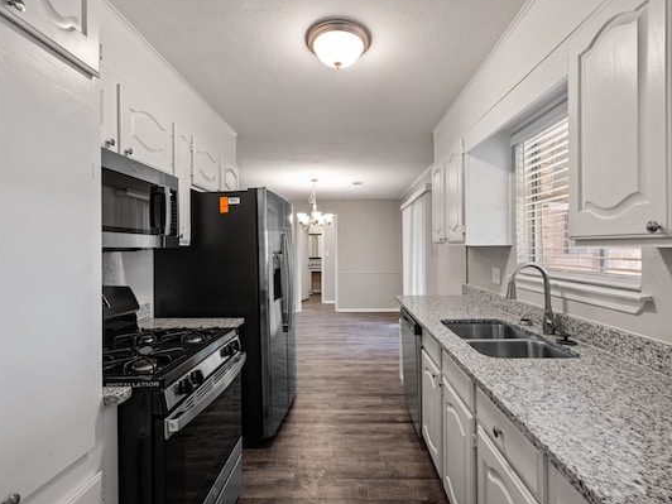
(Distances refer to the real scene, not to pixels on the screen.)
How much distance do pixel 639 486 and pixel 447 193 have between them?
2.40 metres

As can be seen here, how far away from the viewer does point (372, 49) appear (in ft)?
6.59

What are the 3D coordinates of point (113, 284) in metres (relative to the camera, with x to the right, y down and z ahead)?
(-1.28, 0.19, 2.08)

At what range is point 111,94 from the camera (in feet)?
5.43

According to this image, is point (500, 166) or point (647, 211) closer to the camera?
point (647, 211)

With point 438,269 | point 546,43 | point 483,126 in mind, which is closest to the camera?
point 546,43

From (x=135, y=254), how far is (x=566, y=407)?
239 centimetres

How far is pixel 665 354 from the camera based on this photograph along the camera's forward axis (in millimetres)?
1187

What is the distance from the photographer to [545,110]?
1.92 metres

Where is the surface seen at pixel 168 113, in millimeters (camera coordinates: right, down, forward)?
(-1021, -848, 2202)

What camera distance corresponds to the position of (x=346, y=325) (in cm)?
630

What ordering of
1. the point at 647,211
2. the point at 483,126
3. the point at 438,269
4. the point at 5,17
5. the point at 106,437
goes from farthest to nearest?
the point at 438,269
the point at 483,126
the point at 106,437
the point at 647,211
the point at 5,17

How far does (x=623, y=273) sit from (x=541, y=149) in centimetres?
95

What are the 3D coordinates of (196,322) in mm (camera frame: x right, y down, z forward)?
(-886, 450, 2295)

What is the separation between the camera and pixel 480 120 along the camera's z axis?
2.28 m

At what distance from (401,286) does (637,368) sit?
6.49 meters

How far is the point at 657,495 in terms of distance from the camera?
0.63 metres

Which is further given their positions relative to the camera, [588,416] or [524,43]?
[524,43]

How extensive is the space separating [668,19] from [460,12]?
42.1 inches

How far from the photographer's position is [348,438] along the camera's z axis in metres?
2.58

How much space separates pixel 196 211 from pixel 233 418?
4.45 ft

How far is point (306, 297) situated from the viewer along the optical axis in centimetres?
971

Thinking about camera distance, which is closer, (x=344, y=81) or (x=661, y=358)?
(x=661, y=358)
